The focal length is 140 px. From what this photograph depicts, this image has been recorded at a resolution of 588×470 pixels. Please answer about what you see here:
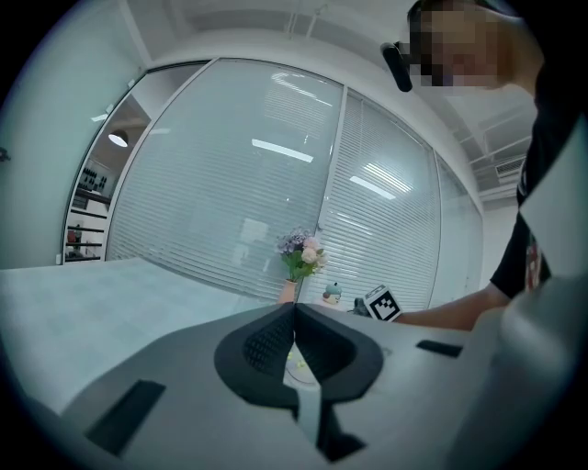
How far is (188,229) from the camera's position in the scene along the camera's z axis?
1.710 ft

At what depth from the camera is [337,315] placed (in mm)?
86

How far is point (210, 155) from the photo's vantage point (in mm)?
555

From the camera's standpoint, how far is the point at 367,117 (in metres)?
0.786

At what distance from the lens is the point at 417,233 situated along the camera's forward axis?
782 mm

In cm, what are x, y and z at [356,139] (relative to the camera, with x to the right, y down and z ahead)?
(39.1, -61.0, 73.2)

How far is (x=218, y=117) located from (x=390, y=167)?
1.111 m

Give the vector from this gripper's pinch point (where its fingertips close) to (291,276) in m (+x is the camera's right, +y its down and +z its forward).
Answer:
(-0.017, 0.094, 0.365)

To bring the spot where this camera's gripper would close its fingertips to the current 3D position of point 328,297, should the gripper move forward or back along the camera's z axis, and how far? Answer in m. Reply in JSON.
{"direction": "forward", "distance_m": 0.120}

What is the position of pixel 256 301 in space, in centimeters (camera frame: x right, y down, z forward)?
(-15.0, 26.7, 51.4)

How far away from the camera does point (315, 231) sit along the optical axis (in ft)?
2.011

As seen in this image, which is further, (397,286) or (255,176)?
(397,286)

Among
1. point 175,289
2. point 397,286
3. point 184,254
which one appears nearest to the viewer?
point 175,289

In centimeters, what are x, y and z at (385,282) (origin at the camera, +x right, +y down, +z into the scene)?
(53.2, 27.6, 70.1)

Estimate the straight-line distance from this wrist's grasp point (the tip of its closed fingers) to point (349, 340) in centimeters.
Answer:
6.0

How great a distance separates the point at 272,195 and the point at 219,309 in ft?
1.609

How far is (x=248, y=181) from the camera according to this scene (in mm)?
583

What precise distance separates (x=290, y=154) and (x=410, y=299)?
1189 mm

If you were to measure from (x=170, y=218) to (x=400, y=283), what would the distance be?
1.307m

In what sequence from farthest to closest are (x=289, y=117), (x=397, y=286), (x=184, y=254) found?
1. (x=397, y=286)
2. (x=289, y=117)
3. (x=184, y=254)

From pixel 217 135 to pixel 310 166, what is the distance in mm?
508

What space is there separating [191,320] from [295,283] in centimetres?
34.0

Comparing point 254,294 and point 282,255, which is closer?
point 282,255

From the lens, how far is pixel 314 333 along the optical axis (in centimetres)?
8.2

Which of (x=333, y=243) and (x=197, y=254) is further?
(x=333, y=243)

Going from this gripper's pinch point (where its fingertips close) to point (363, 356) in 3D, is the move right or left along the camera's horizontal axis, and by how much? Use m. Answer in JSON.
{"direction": "right", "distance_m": 0.019}

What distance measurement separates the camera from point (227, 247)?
21.66 inches
